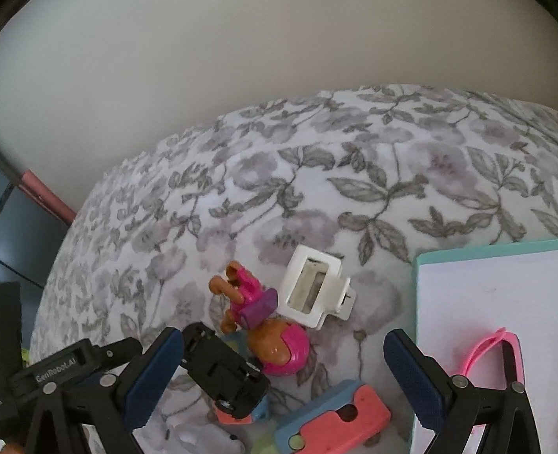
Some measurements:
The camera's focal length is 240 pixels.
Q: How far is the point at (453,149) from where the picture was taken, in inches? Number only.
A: 7.4
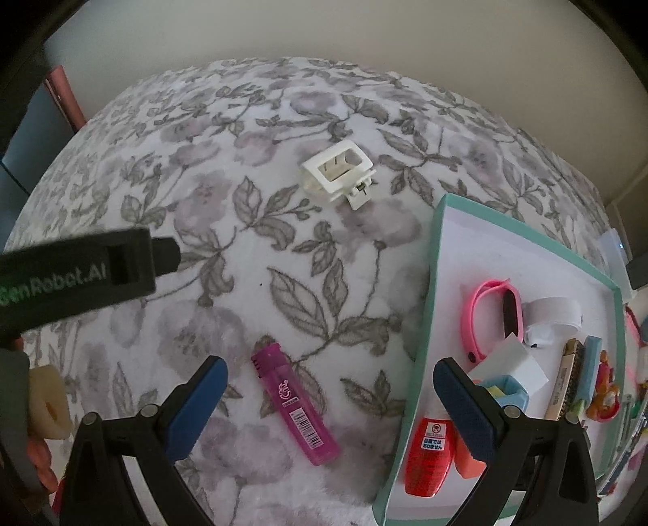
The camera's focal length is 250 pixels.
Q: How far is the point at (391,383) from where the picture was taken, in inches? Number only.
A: 5.8
